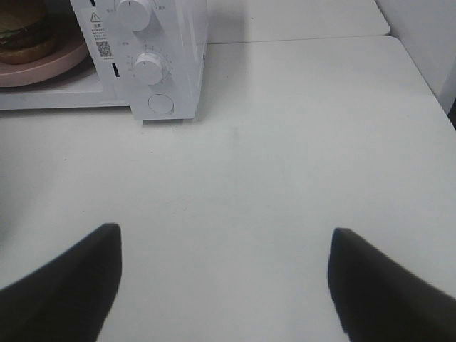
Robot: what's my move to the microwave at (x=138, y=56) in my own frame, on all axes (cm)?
left: 10.4 centimeters, then up: 3.1 centimeters, then forward: 36.1 centimeters
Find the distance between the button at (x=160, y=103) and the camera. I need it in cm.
49.9 centimeters
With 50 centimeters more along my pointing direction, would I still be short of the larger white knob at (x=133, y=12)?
no
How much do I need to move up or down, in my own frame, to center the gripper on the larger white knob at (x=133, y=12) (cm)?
up: 8.0 centimeters
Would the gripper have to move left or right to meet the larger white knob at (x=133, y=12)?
left
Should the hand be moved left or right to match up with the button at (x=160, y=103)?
left
